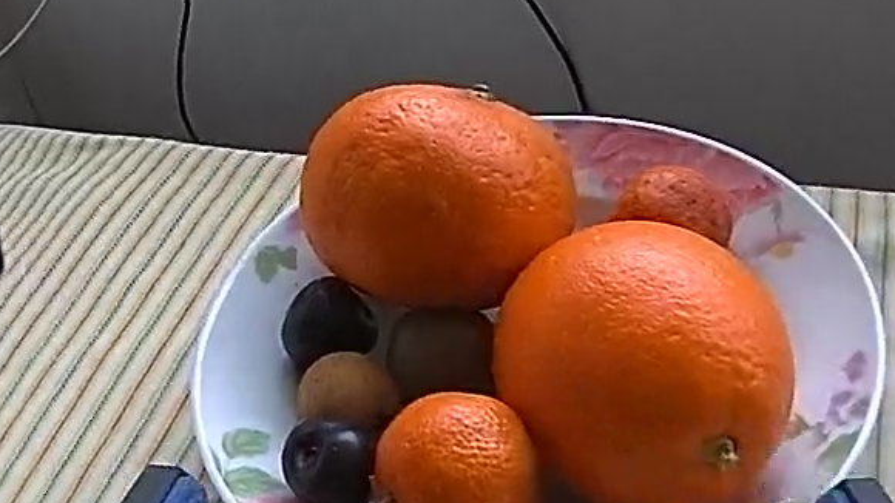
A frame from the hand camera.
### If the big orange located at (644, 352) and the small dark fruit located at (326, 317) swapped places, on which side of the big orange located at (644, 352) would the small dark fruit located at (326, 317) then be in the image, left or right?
right

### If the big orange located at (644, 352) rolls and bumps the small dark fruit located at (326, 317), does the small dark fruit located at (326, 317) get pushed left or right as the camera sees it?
left

